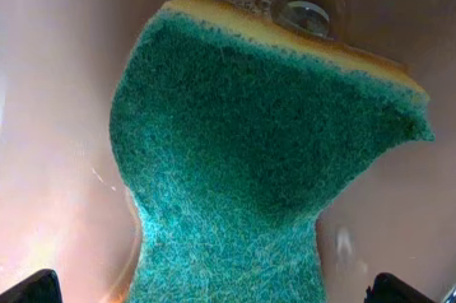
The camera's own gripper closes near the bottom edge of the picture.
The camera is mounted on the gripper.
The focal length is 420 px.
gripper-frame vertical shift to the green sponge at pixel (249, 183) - up 2.0 centimeters
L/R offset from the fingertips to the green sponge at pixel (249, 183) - right 0.9 centimeters
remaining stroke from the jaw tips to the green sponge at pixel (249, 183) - 1.5 centimeters
